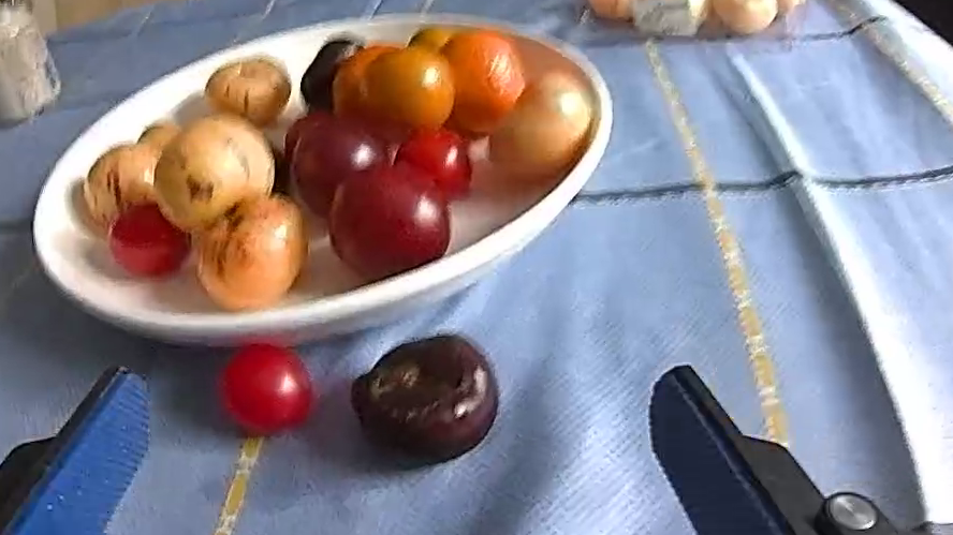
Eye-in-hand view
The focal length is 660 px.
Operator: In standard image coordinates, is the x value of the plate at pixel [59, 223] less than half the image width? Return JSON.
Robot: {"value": "yes"}
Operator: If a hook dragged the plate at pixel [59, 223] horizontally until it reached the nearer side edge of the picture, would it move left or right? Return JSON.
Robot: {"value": "left"}
